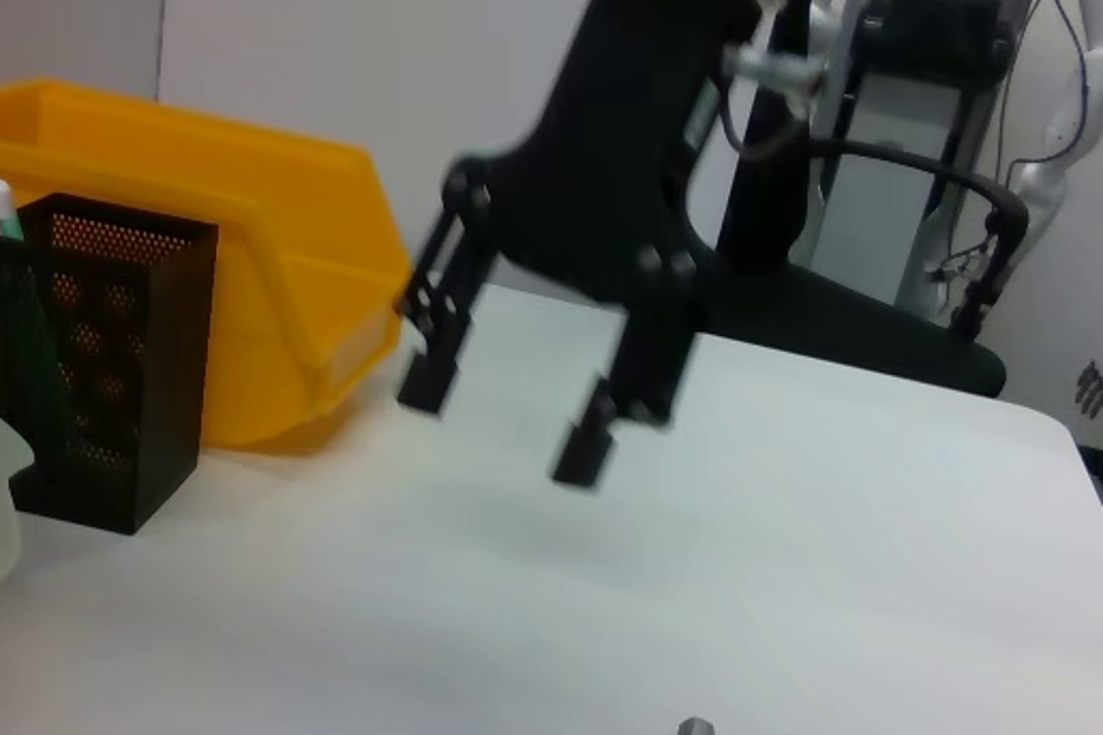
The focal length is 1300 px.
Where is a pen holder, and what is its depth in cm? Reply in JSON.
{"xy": [88, 311], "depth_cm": 47.1}
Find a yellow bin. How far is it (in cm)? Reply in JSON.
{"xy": [315, 279], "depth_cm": 66.0}
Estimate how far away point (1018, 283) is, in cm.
258.0
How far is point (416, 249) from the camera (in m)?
0.923
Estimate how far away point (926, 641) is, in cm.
52.0
